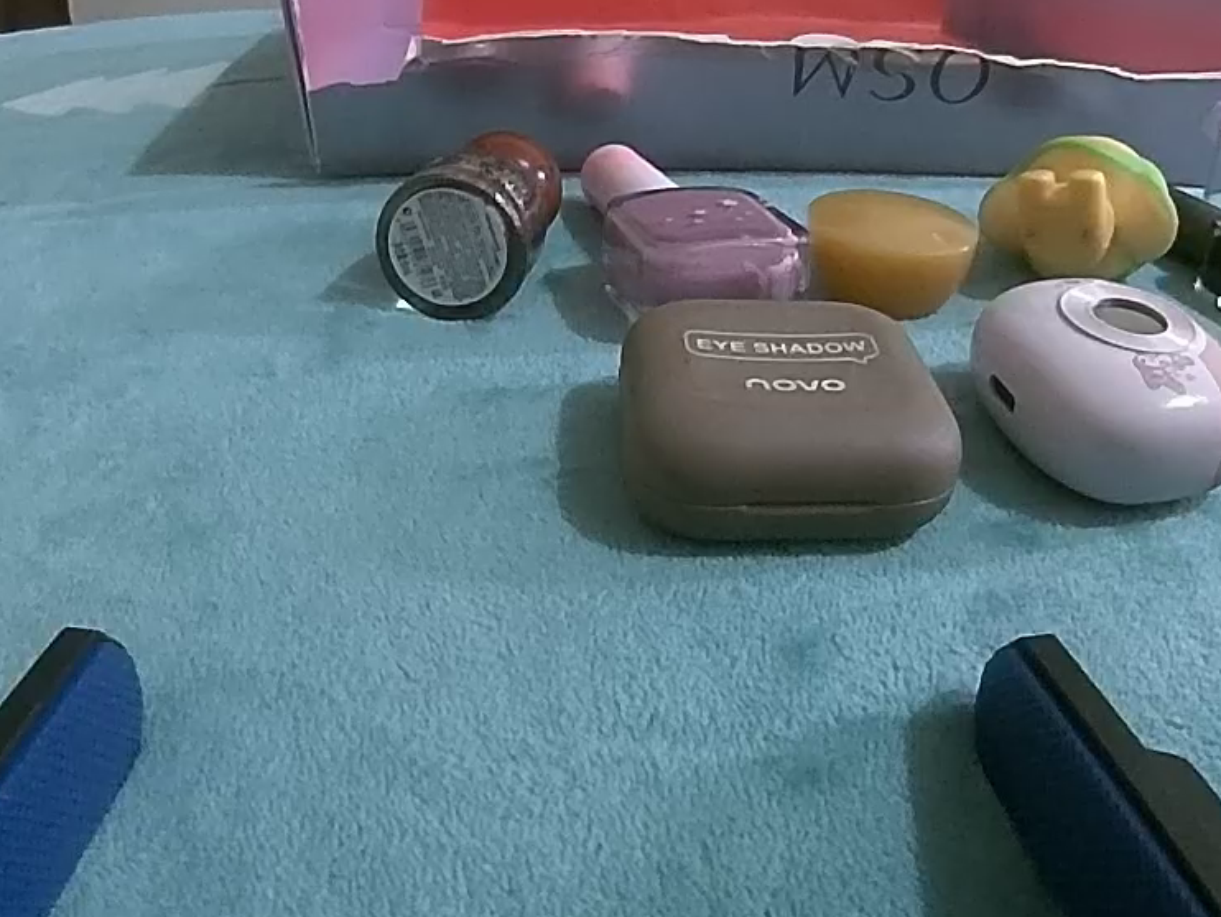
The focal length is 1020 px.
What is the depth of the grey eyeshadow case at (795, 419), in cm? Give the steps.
Real span ≈ 4.8 cm
Edges: (622, 419), (953, 419)
Apparent span = 953 − 622 = 331 px
Depth = focal length × real span / apparent span = 1020 × 4.8 / 331 = 14.8 cm
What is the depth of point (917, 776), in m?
0.102
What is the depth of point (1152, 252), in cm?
19.8
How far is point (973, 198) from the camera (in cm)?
26.5
